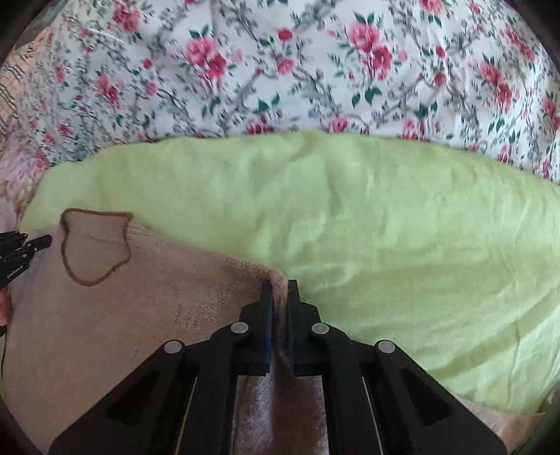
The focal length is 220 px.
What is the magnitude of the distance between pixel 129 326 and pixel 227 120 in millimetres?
191

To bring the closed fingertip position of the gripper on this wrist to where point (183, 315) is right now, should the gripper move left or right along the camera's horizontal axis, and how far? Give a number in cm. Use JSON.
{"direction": "left", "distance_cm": 5.7}

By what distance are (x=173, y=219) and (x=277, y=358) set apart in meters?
0.133

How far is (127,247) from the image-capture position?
14.5cm

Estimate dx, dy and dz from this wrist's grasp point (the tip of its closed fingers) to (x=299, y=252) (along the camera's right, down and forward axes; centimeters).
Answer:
(1.2, -2.3, 0.2)

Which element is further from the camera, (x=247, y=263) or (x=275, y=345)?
(x=247, y=263)

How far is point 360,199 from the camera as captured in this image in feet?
0.440

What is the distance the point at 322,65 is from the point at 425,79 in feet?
0.293

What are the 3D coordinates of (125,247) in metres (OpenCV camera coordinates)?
(-0.125, 0.014, 0.145)

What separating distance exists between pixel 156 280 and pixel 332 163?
0.480ft

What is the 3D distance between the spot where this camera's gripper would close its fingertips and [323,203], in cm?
6.3

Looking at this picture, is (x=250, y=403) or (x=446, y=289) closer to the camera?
(x=250, y=403)

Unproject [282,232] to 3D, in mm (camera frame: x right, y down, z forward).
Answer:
(4, 1, 139)

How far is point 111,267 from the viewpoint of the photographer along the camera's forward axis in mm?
140

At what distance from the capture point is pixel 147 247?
0.467 feet

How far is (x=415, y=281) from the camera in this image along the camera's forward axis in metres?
0.108

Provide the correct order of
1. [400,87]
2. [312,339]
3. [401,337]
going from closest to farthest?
[312,339] → [401,337] → [400,87]

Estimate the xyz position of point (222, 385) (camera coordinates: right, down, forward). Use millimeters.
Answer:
(-15, 43, 48)

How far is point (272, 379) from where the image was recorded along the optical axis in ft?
0.265

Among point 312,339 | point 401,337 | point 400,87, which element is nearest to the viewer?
point 312,339

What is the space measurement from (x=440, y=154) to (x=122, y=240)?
27.6 cm

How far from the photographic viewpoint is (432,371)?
7.8 cm

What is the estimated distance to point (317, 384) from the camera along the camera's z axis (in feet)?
0.249

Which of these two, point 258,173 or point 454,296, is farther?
point 258,173

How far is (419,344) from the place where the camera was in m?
0.088

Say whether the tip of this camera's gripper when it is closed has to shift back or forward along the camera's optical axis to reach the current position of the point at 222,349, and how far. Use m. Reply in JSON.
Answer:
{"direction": "back", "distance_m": 0.067}

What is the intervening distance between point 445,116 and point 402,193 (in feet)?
0.301
